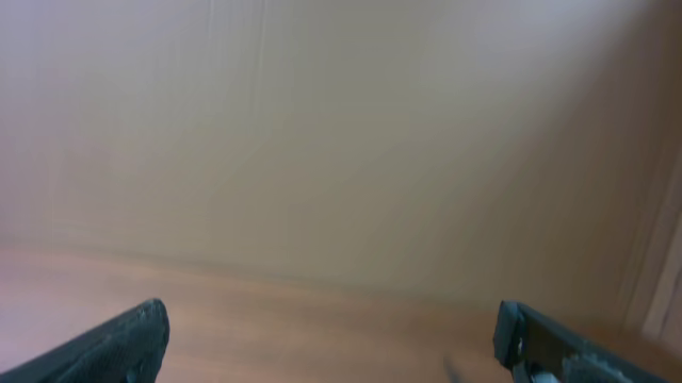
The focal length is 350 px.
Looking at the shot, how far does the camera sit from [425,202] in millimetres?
630

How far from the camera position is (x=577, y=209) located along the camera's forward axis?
620 mm

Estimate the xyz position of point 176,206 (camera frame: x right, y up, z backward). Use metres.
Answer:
(-0.308, -0.031, -0.658)

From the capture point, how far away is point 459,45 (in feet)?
1.877

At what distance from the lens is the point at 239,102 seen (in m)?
0.611

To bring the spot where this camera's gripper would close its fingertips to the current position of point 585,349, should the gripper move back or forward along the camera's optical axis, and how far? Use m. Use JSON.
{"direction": "back", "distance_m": 0.028}

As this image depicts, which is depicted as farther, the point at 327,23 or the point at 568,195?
the point at 568,195

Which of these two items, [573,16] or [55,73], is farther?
[55,73]

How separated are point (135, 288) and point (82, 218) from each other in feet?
0.682

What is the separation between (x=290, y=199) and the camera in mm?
642

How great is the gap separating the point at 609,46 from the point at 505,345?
0.680 metres

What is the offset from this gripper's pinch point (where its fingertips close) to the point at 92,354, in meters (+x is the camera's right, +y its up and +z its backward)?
(-0.047, 0.003, 0.029)

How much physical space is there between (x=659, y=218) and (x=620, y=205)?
0.224 feet

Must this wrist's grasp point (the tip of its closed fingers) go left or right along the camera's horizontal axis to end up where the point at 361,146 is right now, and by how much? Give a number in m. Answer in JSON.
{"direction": "right", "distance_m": 0.043}

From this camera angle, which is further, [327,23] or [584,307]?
[584,307]

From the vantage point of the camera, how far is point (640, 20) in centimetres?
55.4

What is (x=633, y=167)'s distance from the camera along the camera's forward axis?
0.602 m

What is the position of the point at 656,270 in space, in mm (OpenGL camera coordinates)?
(581, -146, -623)

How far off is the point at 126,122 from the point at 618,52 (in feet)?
2.830

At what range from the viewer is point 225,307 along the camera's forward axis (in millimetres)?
567

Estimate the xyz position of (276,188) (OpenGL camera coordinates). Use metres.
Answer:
(-0.113, 0.003, -0.640)

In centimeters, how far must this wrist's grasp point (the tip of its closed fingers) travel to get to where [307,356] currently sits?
42.3

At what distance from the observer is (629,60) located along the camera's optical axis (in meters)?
0.568

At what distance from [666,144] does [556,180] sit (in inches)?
7.42

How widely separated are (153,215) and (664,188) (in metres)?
0.936
